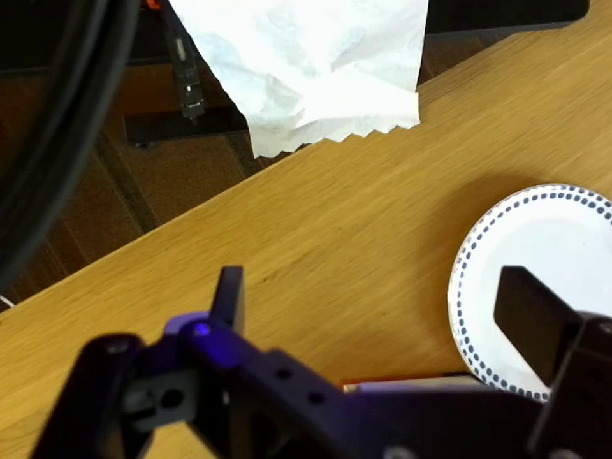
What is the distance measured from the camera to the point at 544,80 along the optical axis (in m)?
0.58

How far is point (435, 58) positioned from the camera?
52.33 inches

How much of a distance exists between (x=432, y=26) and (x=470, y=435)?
1.442 feet

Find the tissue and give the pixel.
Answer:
(309, 69)

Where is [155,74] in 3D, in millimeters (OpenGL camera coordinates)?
(-414, 427, -1270)

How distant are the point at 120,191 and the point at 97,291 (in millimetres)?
853

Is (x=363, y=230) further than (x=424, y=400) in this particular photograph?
Yes

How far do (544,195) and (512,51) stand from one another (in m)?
0.17

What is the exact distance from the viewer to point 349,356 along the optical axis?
53.6 centimetres

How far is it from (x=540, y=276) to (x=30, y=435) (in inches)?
23.49

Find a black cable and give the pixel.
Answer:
(29, 159)

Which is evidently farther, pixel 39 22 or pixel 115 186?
pixel 115 186

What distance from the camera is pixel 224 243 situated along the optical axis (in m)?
0.51

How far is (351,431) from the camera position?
0.243 feet

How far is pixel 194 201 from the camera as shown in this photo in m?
1.30

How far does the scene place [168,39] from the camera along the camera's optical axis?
39.1 centimetres

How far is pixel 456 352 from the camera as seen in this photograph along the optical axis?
56.0cm

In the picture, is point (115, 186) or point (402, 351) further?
point (115, 186)

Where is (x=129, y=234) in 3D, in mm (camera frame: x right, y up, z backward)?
(-491, -13, -1276)
